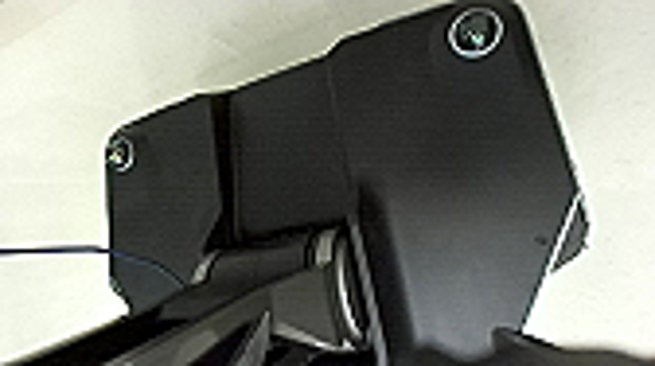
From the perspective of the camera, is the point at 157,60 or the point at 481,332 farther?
the point at 157,60

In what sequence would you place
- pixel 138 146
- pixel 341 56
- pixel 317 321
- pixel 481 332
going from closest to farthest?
1. pixel 317 321
2. pixel 481 332
3. pixel 341 56
4. pixel 138 146

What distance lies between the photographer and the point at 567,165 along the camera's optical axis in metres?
0.35

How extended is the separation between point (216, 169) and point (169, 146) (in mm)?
98

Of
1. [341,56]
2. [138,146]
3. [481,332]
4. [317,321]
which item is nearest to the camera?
[317,321]

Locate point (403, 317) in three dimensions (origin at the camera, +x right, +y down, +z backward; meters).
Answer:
(0.083, 0.147, -0.382)

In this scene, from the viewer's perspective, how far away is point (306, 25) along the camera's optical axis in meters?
0.75

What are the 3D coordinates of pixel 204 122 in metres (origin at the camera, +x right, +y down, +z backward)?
(-0.179, -0.088, -0.517)

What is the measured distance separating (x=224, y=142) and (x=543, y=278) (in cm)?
43.6

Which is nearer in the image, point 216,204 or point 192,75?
point 216,204

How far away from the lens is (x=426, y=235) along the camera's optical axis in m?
0.39

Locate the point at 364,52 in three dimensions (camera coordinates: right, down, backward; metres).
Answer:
(0.046, -0.159, -0.429)

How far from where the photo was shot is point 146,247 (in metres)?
0.53

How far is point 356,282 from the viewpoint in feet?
1.19

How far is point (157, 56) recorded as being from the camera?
0.87 m

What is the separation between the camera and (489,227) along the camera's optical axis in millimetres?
371

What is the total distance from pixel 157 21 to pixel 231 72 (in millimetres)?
259

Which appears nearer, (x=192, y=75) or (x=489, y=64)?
(x=489, y=64)

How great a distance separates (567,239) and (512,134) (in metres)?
0.12

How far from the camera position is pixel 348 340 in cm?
33.8

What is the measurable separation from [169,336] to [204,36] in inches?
30.89

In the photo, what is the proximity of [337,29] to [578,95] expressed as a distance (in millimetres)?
459

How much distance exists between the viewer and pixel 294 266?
0.34 m
